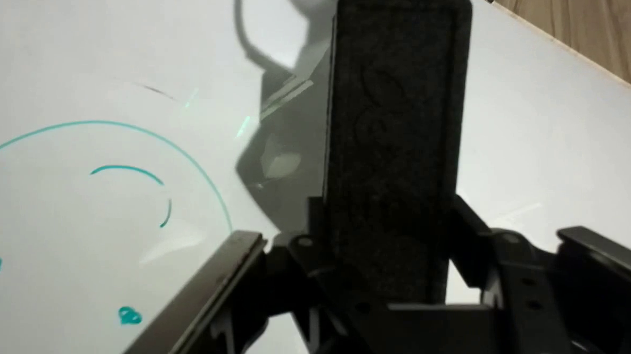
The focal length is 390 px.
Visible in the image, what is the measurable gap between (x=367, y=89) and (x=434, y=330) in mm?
93

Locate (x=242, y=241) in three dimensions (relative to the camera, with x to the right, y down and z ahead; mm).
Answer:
(-22, 20, 119)

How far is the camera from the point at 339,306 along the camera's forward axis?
0.087m

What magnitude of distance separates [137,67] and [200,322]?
254mm

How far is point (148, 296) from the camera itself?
0.233 metres

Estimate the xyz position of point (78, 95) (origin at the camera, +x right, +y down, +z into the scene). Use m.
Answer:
(-0.160, -0.055, 0.264)

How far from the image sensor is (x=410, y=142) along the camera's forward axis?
0.150 metres

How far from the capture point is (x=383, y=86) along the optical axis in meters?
0.150

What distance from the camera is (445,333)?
8.7 cm

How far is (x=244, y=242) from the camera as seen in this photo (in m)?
0.118

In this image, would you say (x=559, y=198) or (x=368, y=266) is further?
(x=559, y=198)

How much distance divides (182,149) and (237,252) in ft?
0.595

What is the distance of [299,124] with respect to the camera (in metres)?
0.321

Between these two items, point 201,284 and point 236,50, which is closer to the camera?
point 201,284

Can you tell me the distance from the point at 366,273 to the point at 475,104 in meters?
0.328

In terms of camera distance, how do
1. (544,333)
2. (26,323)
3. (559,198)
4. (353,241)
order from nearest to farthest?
(544,333) < (353,241) < (26,323) < (559,198)

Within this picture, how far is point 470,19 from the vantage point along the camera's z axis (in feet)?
0.484

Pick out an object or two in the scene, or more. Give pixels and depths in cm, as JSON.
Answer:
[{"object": "black rectangular block", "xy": [397, 121], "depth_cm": 15.0}, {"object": "green face drawing", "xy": [121, 126], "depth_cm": 26.6}]
